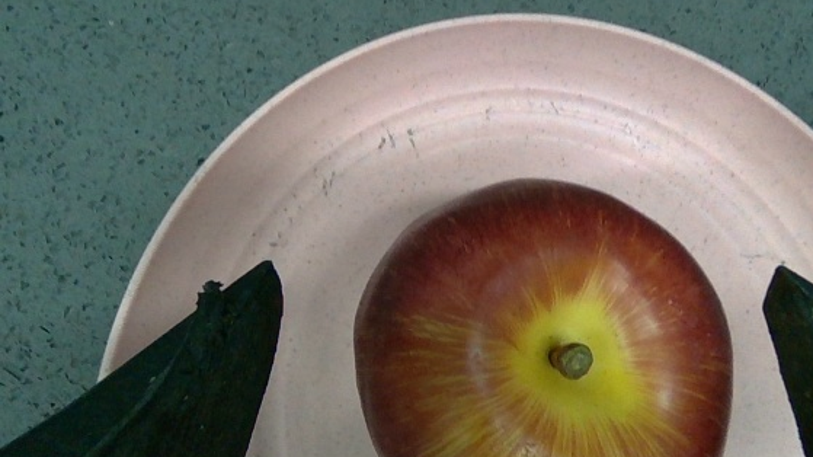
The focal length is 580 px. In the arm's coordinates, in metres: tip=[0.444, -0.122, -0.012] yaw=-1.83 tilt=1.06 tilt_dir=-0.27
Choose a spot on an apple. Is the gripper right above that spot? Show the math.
Apple: at (544, 361)
Where the gripper would land: (522, 287)
Gap right in the image ~ 0.004 m
Gap up in the image ~ -0.012 m
Image right, in the arm's axes = (cos(yaw), sin(yaw)) = (cos(-1.83), sin(-1.83)) = (-0.256, -0.967)
Image up, in the arm's axes = (-sin(yaw), cos(yaw)) = (0.967, -0.256)
Move = gap right * image right + gap up * image up = 0.004 * (-0.256, -0.967) + (-0.012) * (0.967, -0.256) = (-0.013, -0.001) m
Target = tip + move = (0.444, -0.122) + (-0.013, -0.001) = (0.431, -0.123) m
Length of the move = sqrt((-0.013)**2 + (-0.001)**2) = 0.013 m
Lined up (within 0.02 m)? 0.013 < 0.02, so yes
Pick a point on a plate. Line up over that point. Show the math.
Plate: at (434, 112)
Where the gripper would land: (522, 287)
Gap right in the image ~ -0.018 m
Gap up in the image ~ 0.077 m
Image right, in the arm's axes = (cos(yaw), sin(yaw)) = (cos(-1.83), sin(-1.83)) = (-0.256, -0.967)
Image up, in the arm's axes = (-sin(yaw), cos(yaw)) = (0.967, -0.256)
Move = gap right * image right + gap up * image up = -0.018 * (-0.256, -0.967) + 0.077 * (0.967, -0.256) = (0.079, -0.002) m
Target = tip + move = (0.444, -0.122) + (0.079, -0.002) = (0.523, -0.124) m
Length of the move = sqrt(0.079**2 + (-0.002)**2) = 0.079 m
Already lined up (within 0.02 m)? 0.079 >= 0.02, so no
